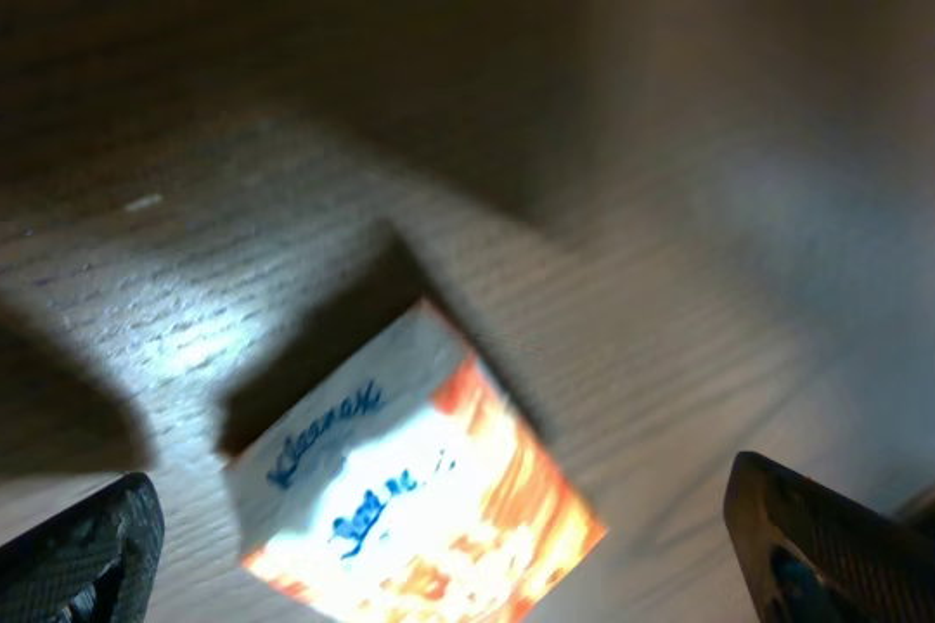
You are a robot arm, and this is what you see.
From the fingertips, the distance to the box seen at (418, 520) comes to 0.7 centimeters.
